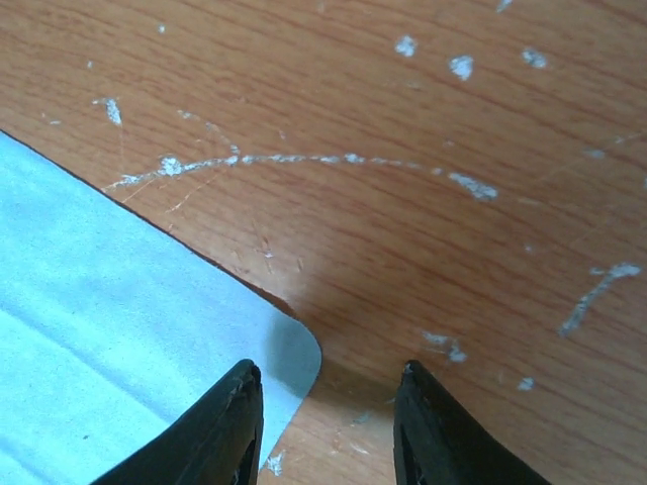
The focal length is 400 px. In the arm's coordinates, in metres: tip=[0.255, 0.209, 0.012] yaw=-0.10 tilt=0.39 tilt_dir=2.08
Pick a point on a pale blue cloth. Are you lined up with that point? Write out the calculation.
Pale blue cloth: pixel (122, 325)
Where the gripper would land: (333, 365)
Error right in the picture: about -0.062 m
Error up in the picture: about 0.006 m
Picture right, in the arm's axes = (cos(yaw), sin(yaw)) = (cos(-0.10), sin(-0.10)) = (0.995, -0.100)
Picture up, in the arm's axes = (-sin(yaw), cos(yaw)) = (0.100, 0.995)
Move = error right * picture right + error up * picture up = -0.062 * (0.995, -0.100) + 0.006 * (0.100, 0.995) = (-0.061, 0.012) m
Goal = tip + move = (0.255, 0.209) + (-0.061, 0.012) = (0.194, 0.221) m
Length of the move = sqrt((-0.061)^2 + 0.012^2) = 0.062 m
Lined up (within 0.02 m)? 0.062 >= 0.02, so no
